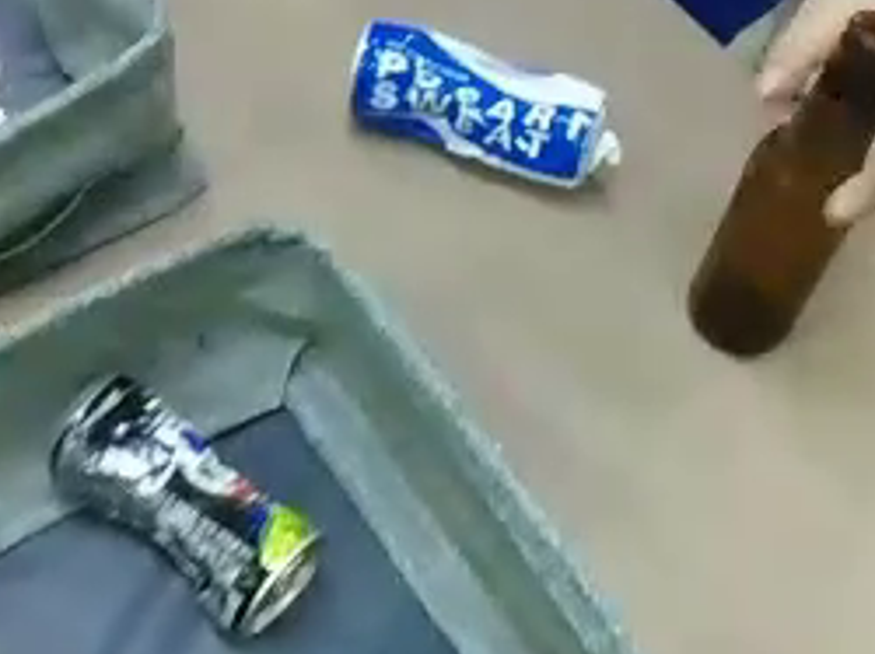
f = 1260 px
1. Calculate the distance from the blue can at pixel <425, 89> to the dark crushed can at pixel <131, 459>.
~9.7 in
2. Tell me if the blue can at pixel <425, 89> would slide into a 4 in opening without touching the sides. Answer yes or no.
yes
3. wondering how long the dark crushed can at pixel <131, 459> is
~4.4 in
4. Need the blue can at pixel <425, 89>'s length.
~5.3 in
